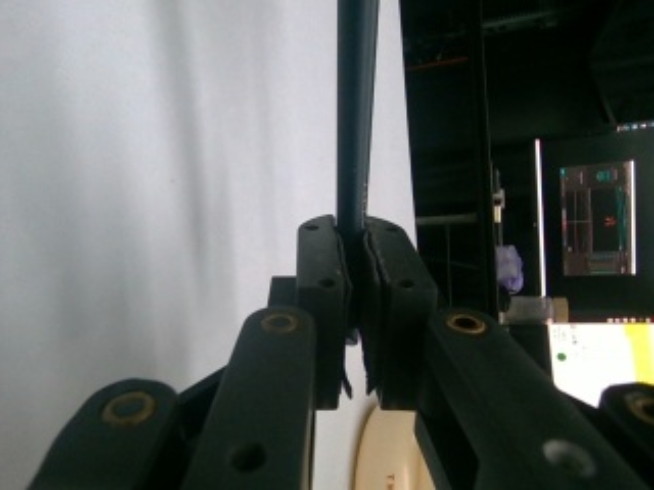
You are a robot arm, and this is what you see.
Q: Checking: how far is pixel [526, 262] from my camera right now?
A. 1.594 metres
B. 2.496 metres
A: A. 1.594 metres
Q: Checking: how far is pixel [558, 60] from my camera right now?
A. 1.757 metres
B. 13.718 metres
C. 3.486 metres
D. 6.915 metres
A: A. 1.757 metres
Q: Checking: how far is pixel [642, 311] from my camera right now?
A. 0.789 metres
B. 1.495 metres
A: B. 1.495 metres
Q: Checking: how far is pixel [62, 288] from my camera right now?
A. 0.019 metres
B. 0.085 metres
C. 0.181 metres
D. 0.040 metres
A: B. 0.085 metres
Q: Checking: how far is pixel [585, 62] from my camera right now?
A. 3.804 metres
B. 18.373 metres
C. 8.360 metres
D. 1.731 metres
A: D. 1.731 metres
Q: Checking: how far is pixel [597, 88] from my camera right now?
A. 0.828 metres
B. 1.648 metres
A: B. 1.648 metres
